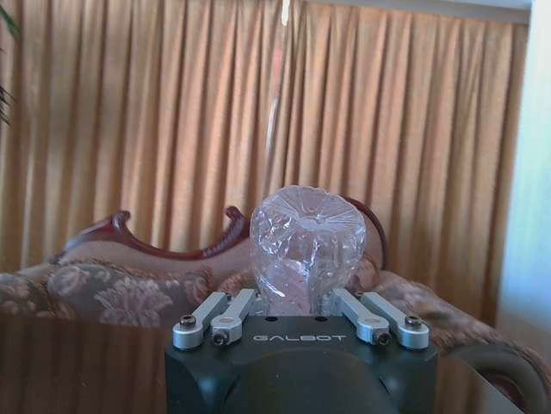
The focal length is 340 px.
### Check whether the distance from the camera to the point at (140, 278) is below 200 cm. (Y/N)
Y

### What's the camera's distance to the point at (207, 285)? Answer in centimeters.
Roughly 153.3 cm from the viewpoint.

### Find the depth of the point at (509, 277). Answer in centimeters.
I'd say 184.3 cm.

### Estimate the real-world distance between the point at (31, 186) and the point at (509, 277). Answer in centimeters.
About 299.0 cm apart.

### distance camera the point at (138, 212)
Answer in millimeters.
The point at (138, 212) sits about 2270 mm away.

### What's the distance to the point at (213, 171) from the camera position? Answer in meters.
About 2.257 m from the camera.

